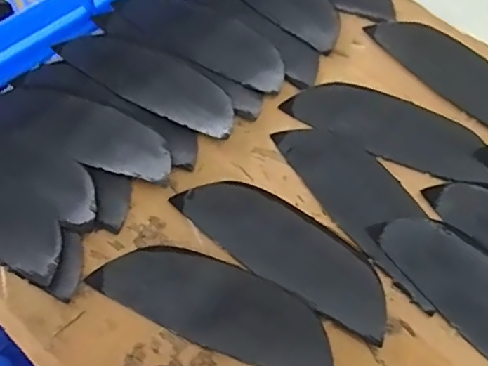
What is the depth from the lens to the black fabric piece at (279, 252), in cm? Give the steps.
Edges: (173, 196), (385, 332)
Real size across the line of sight ≈ 14.5 cm
Size in pixels = sqrt((385 - 173)^2 + (332 - 196)^2) = 252 px
Focal length ≈ 550 px
Depth = focal length * real size / size in pixels = 550 * 14.5 / 252 = 31.6 cm
